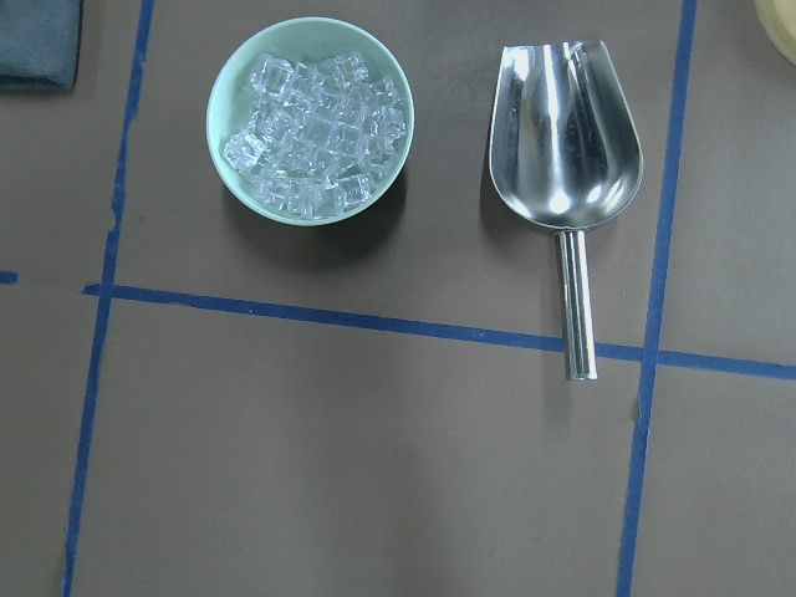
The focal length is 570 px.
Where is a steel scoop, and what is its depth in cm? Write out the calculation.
Position in the image: (565, 152)
Endpoints: (565, 42), (565, 355)
Apparent size = 355 - 42 = 313 px
Real size ~ 21.9 cm
Distance from the camera = focal length * real size / apparent size = 570 * 21.9 / 313 = 39.9 cm
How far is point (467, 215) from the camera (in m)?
0.415
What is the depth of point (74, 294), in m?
0.436
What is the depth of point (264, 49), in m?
0.380
